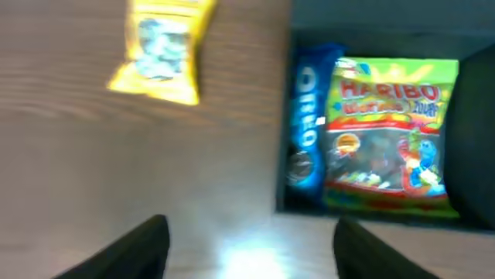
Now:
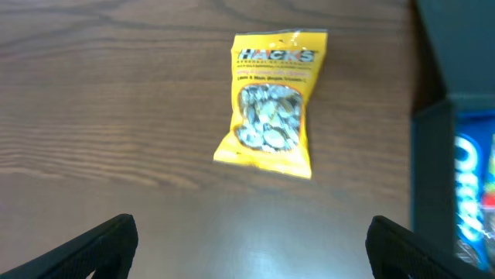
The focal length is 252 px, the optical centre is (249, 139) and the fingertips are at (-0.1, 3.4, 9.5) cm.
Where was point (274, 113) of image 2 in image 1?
[167, 46]
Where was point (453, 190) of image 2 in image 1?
[296, 110]
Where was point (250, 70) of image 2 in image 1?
[147, 5]
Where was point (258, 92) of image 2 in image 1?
[154, 26]
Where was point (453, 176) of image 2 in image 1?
[296, 98]
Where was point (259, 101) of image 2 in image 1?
[154, 34]
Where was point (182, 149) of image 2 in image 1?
[87, 82]
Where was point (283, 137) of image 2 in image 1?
[173, 68]
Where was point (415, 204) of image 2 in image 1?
[282, 130]
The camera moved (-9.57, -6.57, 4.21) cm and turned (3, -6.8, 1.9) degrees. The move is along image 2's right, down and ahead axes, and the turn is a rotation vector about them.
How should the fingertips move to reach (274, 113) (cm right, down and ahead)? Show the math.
Match in image 1: (167, 46)
Lens distortion: small
Without the rotation = (167, 46) rotated by (-3, 6.8, -1.9) degrees = (197, 65)
Parallax in x = 197 - 274 = -77 px
Pixels from centre = 197 - 249 = -52 px
Depth = (focal length * move right - pixels from centre * move ahead) / parallax = (252 * (-9.57) - (-52) * 4.21) / (-77) = (-2411.64 - (-218.92)) / (-77) = -2192.72 / (-77) = 28.5 cm
Right of the camera = (x - centre x) * depth / focal length = (274 - 249) * 28.5 / 252 = 2.8 cm
Down from the camera = (y - centre y) * depth / focal length = (113 - 139) * 28.5 / 252 = -2.9 cm
From the fingertips = (right, down, depth) - fingertips = (2.8, -2.9, 28.5) - (-0.1, 3.4, 9.5) = (2.9, -6.3, 19.0) cm
Between the fingers? no
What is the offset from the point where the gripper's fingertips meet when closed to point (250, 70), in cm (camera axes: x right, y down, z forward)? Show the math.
Match in image 1: (147, 5)
Lens distortion: small
Without the rotation = (147, 5) rotated by (-3, 6.8, -1.9) degrees = (179, 29)
Parallax in x = 179 - 250 = -71 px
Pixels from centre = 179 - 249 = -70 px
Depth = (focal length * move right - pixels from centre * move ahead) / parallax = (252 * (-9.57) - (-70) * 4.21) / (-71) = (-2411.64 - (-294.7)) / (-71) = -2116.94 / (-71) = 29.8 cm
Right of the camera = (x - centre x) * depth / focal length = (250 - 249) * 29.8 / 252 = 0.1 cm
Down from the camera = (y - centre y) * depth / focal length = (70 - 139) * 29.8 / 252 = -8.2 cm
From the fingertips = (right, down, depth) - fingertips = (0.1, -8.2, 29.8) - (-0.1, 3.4, 9.5) = (0.2, -11.6, 20.3) cm
Between the fingers? no
